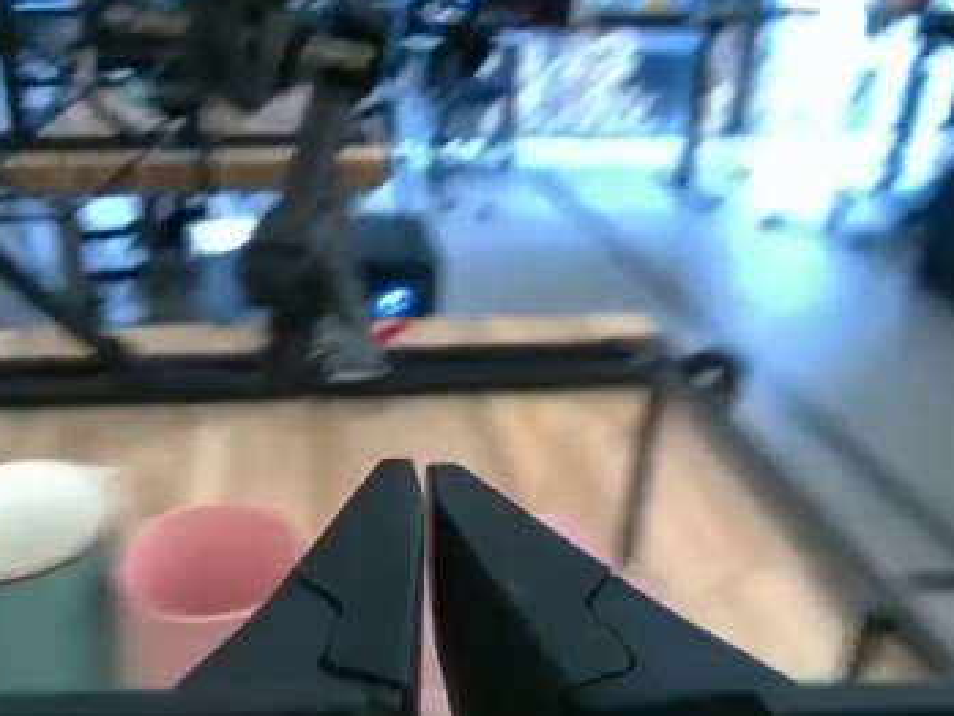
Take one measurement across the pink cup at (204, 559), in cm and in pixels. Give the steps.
Actual span ≈ 8.5 cm
Edge pixels: (119, 645), (258, 506)
Apparent span = sqrt((258 - 119)^2 + (645 - 506)^2) = 197 px
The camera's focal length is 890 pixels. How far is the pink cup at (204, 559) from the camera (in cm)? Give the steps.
Distance from the camera = focal length * actual span / apparent span = 890 * 8.5 / 197 = 38.4 cm
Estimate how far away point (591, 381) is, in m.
0.868
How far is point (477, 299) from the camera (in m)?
3.389
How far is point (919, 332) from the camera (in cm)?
317.6
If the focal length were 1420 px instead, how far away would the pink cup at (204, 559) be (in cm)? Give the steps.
Distance from the camera = focal length * actual span / apparent span = 1420 * 8.5 / 197 = 61.3 cm
